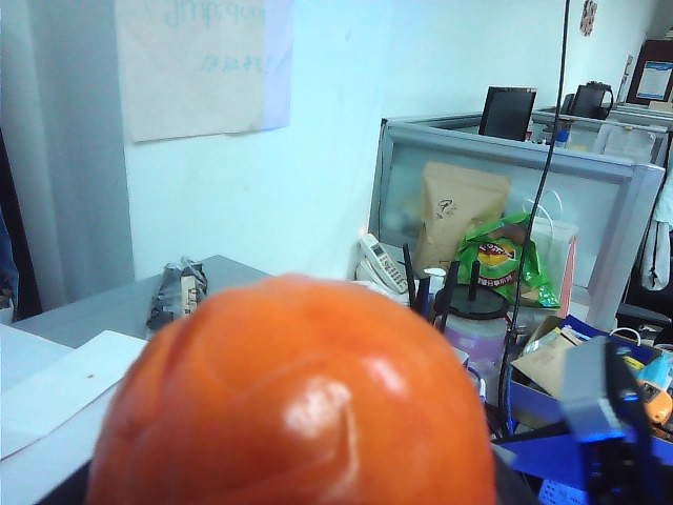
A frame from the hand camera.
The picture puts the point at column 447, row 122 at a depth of 141.5 cm.
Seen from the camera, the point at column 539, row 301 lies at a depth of 94.2 cm.
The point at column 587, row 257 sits 101.7 cm from the camera.
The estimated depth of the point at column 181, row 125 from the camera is 61.6 cm.
